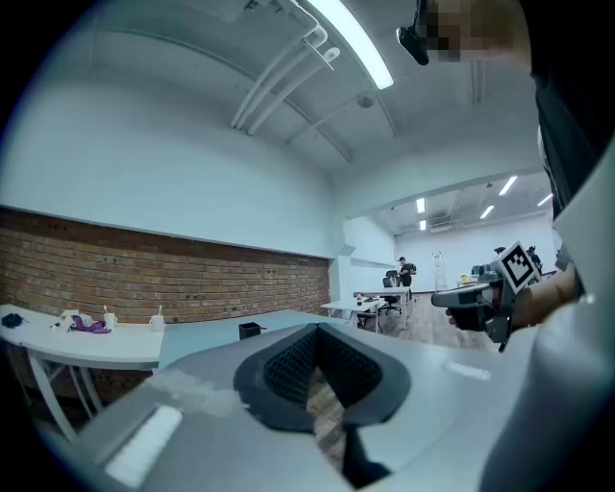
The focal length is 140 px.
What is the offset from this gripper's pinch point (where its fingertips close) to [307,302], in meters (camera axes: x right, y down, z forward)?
(-0.028, 0.622, 1.696)

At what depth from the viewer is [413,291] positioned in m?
4.80

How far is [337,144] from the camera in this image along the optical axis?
1917 millimetres

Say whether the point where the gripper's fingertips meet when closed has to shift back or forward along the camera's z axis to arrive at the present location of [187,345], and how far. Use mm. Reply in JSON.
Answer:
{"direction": "forward", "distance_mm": 421}

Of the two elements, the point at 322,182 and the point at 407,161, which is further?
the point at 322,182

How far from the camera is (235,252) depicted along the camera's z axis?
126.4 centimetres

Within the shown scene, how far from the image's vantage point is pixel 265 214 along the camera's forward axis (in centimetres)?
141.0

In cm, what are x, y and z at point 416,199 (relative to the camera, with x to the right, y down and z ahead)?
(144.3, -67.6, 162.6)

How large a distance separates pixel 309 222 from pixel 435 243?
5.46 meters

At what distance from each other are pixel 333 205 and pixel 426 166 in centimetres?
147.4

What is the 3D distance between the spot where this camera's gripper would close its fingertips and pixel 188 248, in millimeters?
1287

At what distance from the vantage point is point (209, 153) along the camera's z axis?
102.5cm

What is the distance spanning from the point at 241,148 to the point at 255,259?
3.904 ft

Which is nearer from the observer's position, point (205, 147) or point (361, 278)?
point (205, 147)

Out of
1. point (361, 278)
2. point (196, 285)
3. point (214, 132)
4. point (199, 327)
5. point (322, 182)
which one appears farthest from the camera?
point (361, 278)

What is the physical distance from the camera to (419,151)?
144.5 centimetres

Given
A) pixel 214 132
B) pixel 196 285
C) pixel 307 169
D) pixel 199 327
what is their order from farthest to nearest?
pixel 307 169 → pixel 214 132 → pixel 196 285 → pixel 199 327

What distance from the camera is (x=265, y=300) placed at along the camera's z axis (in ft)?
4.60

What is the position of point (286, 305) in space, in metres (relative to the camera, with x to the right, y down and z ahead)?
(-0.245, 0.628, 1.577)

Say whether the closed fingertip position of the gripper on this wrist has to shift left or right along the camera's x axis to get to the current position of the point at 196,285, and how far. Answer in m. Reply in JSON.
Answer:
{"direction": "left", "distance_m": 0.894}

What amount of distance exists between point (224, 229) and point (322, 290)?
1.52 metres

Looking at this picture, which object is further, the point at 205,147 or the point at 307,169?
the point at 307,169

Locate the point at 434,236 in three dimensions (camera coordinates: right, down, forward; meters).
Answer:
(4.815, -0.495, 4.514)

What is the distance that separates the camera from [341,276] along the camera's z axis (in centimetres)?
214.8

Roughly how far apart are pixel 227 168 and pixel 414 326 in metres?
3.65

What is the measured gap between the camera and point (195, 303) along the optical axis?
0.94 metres

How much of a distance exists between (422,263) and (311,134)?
18.623 feet
